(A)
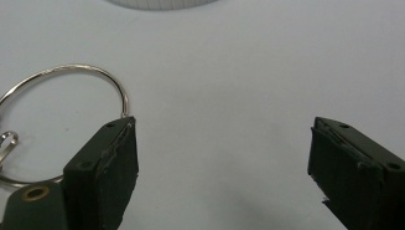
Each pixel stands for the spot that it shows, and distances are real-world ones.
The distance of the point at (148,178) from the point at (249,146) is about 0.058 meters.
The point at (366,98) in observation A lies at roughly 0.168 meters from the camera.
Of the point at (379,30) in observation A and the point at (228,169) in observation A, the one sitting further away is the point at (379,30) in observation A.
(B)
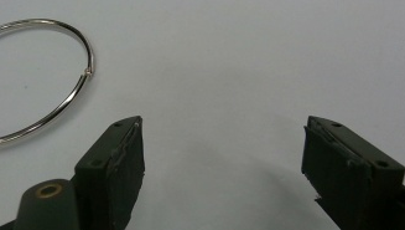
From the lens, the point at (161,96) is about 0.143 meters away.
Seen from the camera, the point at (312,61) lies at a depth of 0.156 meters.
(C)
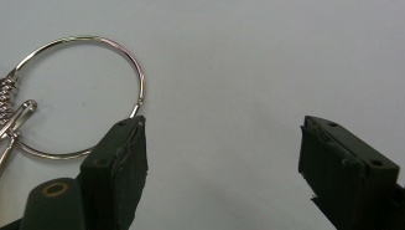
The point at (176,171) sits 0.153 meters from the camera.
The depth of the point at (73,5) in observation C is 0.205 meters.
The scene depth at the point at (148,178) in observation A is 0.141 meters.
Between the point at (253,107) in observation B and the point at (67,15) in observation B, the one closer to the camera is the point at (253,107) in observation B.
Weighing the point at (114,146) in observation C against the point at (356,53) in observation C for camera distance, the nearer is the point at (114,146) in observation C.
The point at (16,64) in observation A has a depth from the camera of 0.196 meters.
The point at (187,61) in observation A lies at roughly 0.192 meters from the camera.
